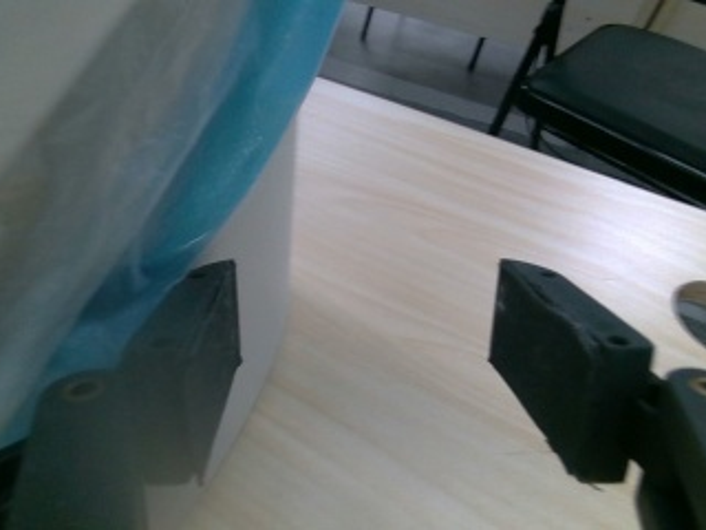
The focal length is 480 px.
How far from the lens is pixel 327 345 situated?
0.222 metres

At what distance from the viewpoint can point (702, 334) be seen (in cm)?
25.4

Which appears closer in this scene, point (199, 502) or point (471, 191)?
point (199, 502)

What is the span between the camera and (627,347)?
0.232ft

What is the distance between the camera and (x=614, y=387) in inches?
2.85

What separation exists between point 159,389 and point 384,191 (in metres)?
0.239

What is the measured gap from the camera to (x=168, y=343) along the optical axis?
0.070 metres

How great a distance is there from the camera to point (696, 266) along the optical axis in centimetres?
27.6

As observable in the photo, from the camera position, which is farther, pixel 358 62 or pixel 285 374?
pixel 358 62

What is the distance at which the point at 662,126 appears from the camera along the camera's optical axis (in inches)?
31.23

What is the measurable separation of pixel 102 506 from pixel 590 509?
0.196m

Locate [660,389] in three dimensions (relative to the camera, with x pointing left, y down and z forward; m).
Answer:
(-0.043, 0.018, 0.070)

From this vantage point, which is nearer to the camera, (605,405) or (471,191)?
(605,405)

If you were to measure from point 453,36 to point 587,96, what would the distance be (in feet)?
3.775

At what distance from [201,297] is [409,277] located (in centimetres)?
17.8

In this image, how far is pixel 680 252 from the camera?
0.282 metres

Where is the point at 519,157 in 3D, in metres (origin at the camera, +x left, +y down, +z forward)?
(-0.111, -0.072, 0.327)
